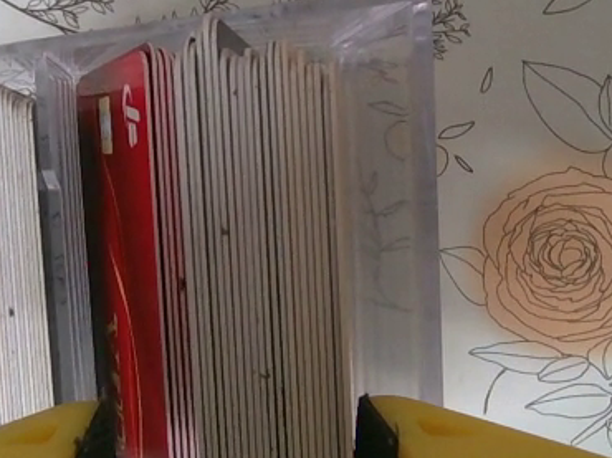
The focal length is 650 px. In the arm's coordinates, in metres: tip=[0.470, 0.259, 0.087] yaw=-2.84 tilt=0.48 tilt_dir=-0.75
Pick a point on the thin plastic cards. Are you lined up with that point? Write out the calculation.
Thin plastic cards: pixel (239, 314)
Spot straight below the gripper: (236, 427)
Gap right in the picture ≈ 0.001 m
Gap up in the picture ≈ 0.016 m
Picture right, in the arm's axes = (cos(yaw), sin(yaw)) = (cos(-2.84), sin(-2.84)) = (-0.955, -0.297)
Picture up, in the arm's axes = (-sin(yaw), cos(yaw)) = (0.297, -0.955)
Move = gap right × picture right + gap up × picture up = 0.001 × (-0.955, -0.297) + 0.016 × (0.297, -0.955) = (0.004, -0.016) m
Target = tip + move = (0.470, 0.259) + (0.004, -0.016) = (0.474, 0.243) m
Length of the move = √(0.004² + (-0.016)²) = 0.016 m
Lined up (within 0.02 m)? 0.016 < 0.02, so yes
